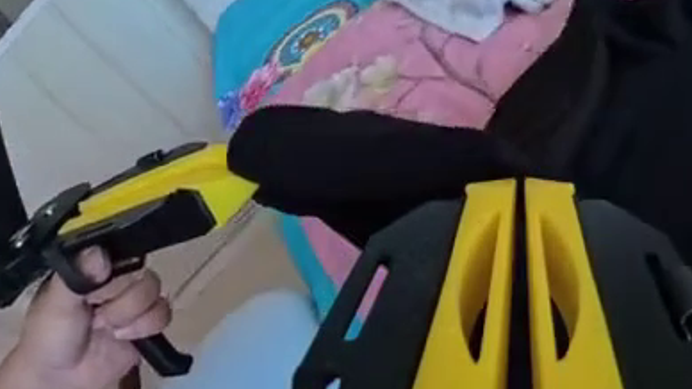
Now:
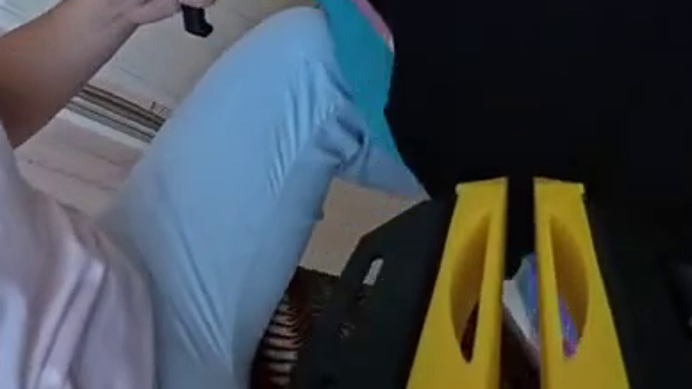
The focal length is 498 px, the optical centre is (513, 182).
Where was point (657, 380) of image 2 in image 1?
on the gripper
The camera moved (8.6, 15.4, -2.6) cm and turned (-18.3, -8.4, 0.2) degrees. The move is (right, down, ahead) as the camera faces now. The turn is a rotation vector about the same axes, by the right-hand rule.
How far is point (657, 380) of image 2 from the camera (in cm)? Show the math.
Match in image 1: it moves with the camera, so can't triangulate
Depth ≈ 7.0 cm
